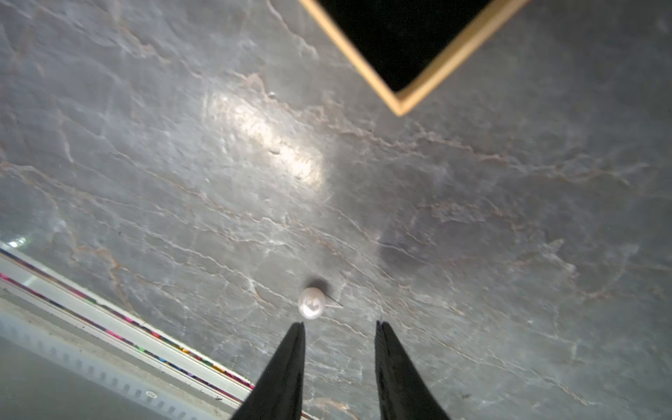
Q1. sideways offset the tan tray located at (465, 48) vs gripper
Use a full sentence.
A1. The side offset from the fingertips to the tan tray located at (465, 48) works out to 2.3 centimetres to the right.

